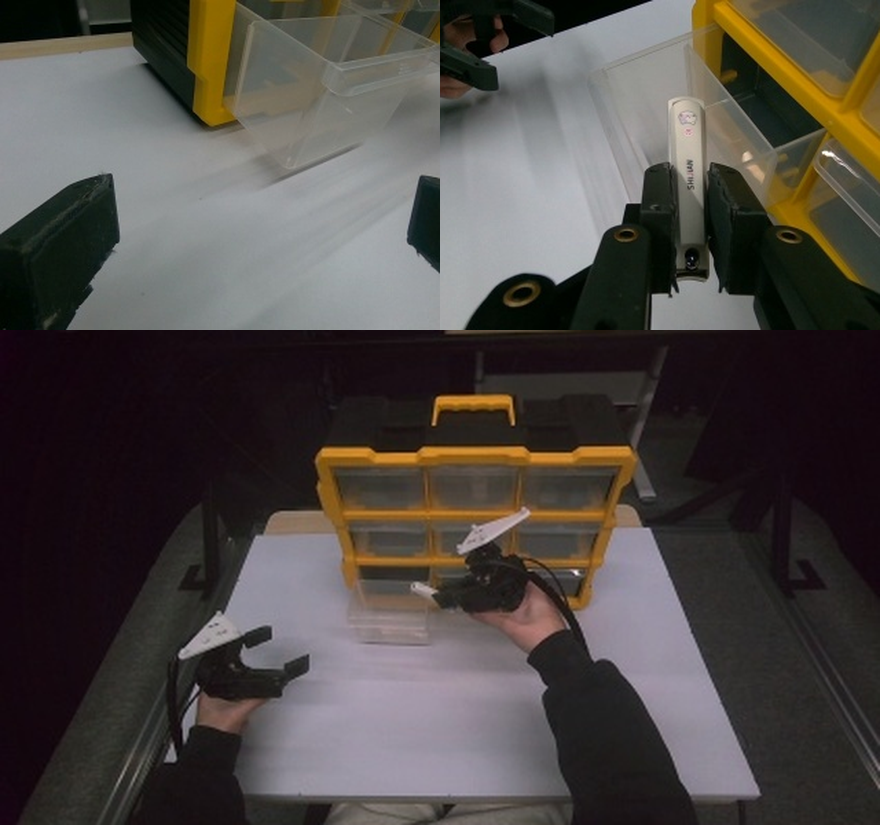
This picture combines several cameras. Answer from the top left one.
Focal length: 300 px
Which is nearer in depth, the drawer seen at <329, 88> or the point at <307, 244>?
drawer seen at <329, 88>
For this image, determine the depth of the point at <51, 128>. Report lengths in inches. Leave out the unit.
9.7
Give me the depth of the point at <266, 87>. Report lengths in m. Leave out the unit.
0.201
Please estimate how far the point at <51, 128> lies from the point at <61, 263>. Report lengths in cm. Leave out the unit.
21.4
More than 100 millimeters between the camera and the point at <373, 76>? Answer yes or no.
yes
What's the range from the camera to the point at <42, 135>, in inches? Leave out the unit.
9.4
